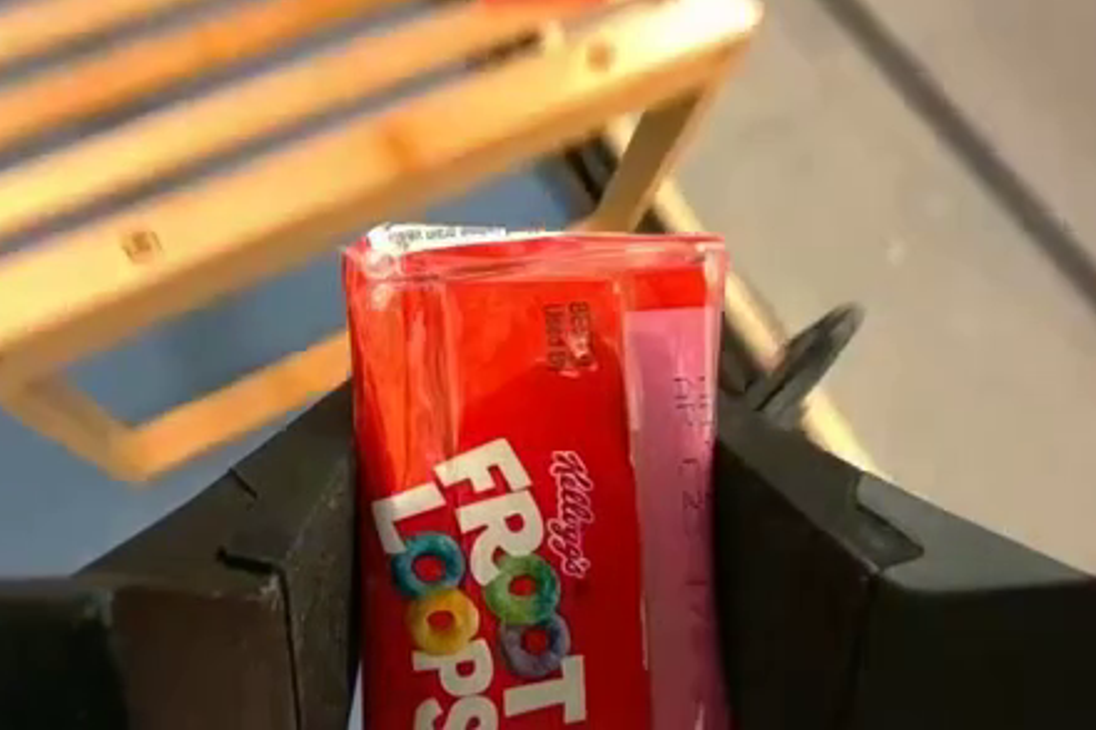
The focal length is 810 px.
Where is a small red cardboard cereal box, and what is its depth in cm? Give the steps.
Location: (534, 439)
Endpoints: (363, 479), (707, 477)
Apparent size = sqrt((707 - 363)**2 + (479 - 477)**2) = 344 px
True size ~ 3.6 cm
Distance = focal length * true size / apparent size = 810 * 3.6 / 344 = 8.5 cm
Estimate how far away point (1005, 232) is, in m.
1.497
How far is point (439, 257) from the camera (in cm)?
8.4
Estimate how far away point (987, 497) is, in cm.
128.8
